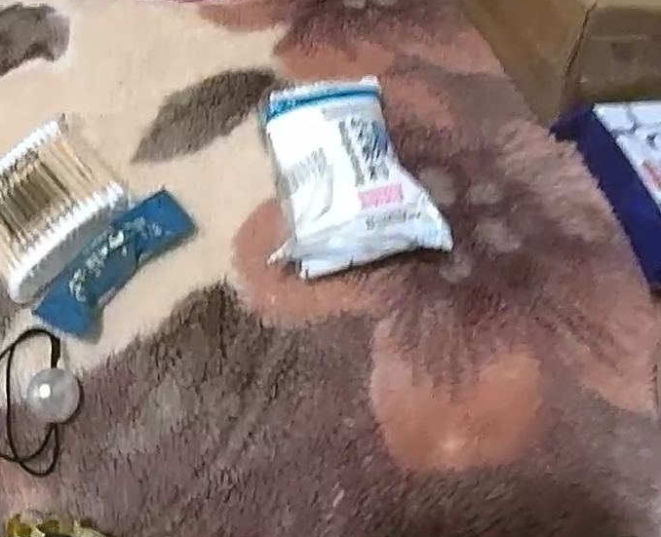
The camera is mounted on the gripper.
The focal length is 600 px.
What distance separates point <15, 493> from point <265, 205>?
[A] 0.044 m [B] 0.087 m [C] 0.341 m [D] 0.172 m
[D]
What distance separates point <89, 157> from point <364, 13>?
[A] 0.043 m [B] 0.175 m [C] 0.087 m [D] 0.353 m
[B]
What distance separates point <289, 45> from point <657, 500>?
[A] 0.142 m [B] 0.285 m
[B]
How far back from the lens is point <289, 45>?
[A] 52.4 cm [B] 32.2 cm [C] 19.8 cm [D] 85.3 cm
[B]
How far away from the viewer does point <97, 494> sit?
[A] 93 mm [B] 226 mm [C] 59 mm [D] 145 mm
[B]
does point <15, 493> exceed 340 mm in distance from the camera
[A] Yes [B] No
[B]
